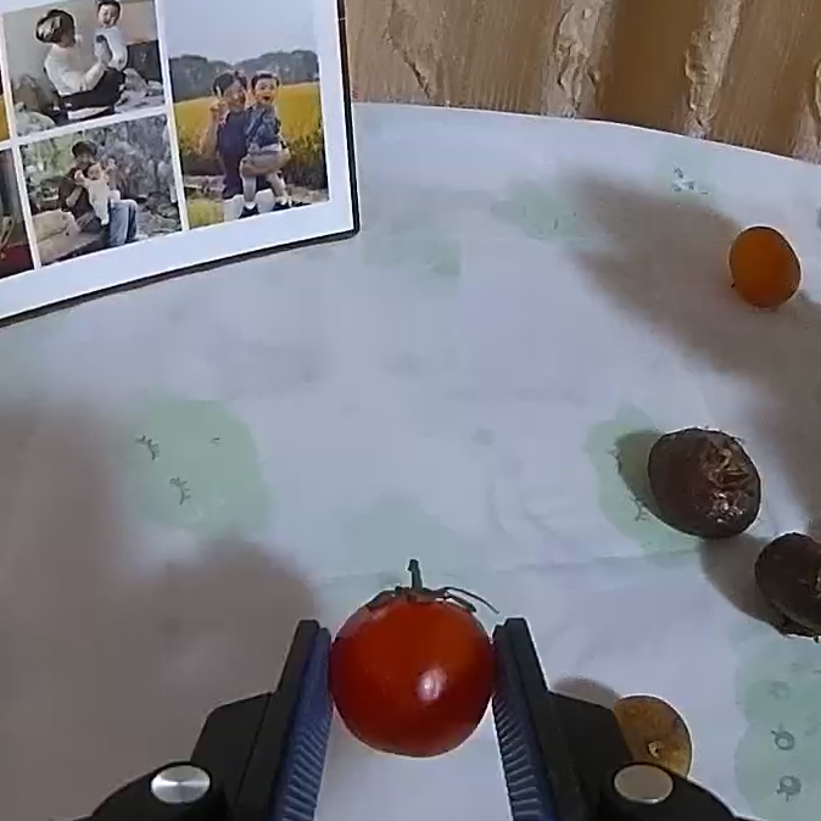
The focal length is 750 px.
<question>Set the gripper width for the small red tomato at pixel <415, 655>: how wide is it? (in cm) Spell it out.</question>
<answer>three centimetres</answer>
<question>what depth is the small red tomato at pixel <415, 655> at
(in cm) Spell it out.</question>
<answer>eleven centimetres</answer>
